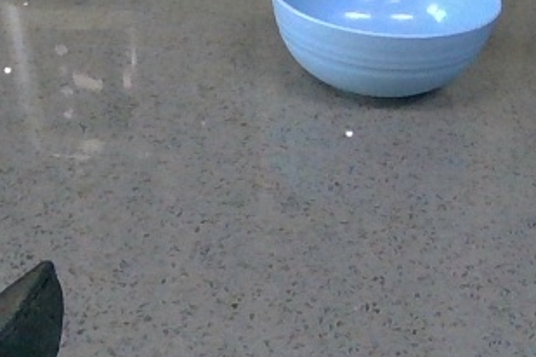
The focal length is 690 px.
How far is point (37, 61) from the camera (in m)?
0.438
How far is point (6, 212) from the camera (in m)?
0.310
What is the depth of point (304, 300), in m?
0.272
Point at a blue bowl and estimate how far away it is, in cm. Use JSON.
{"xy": [351, 4], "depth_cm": 46.4}
